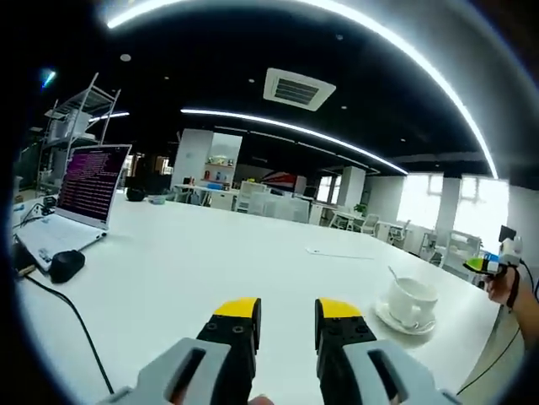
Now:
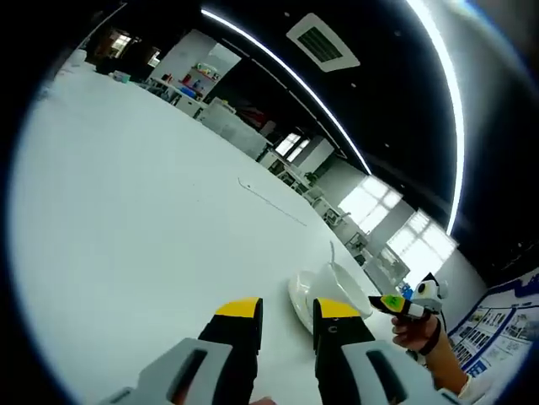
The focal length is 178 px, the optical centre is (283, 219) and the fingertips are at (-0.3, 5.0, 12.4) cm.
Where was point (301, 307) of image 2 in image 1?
[389, 319]
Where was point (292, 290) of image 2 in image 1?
[378, 310]
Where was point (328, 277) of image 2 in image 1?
[396, 290]
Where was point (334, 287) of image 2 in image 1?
[404, 296]
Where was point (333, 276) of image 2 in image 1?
[399, 288]
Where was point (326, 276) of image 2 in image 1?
[394, 290]
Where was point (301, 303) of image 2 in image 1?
[387, 316]
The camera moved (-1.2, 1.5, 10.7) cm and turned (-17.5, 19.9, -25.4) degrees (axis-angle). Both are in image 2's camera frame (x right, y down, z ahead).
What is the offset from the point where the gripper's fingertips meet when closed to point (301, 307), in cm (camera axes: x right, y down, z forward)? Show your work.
Match in image 1: (389, 319)
Lens distortion: too large to triangulate
Depth ~ 20.5 cm
Right of the camera ~ 2.3 cm
Down from the camera ~ 11.1 cm
From the fingertips = (right, down, depth) - fingertips = (2.3, 11.1, 20.5) - (-0.3, 5.0, 12.4) = (2.6, 6.1, 8.1) cm
Would the fingertips close on that exact spot? no
